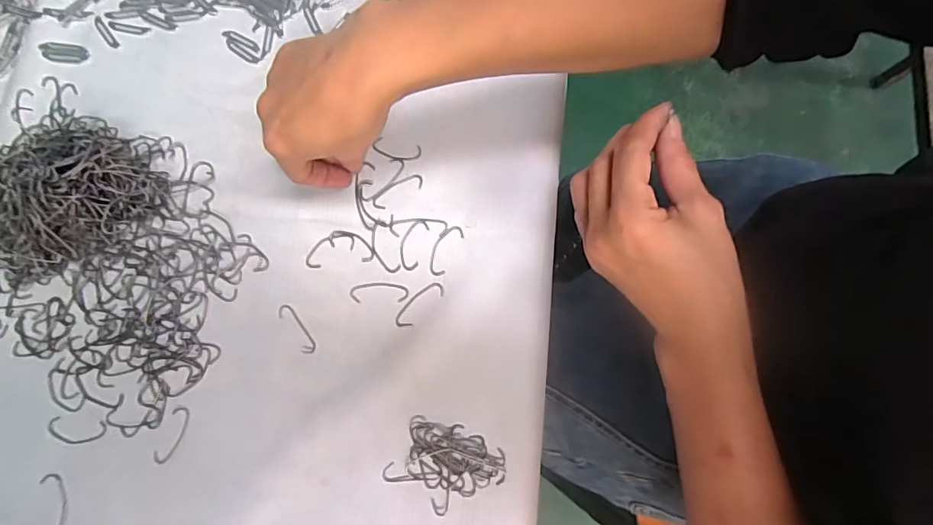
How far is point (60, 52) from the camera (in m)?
0.378
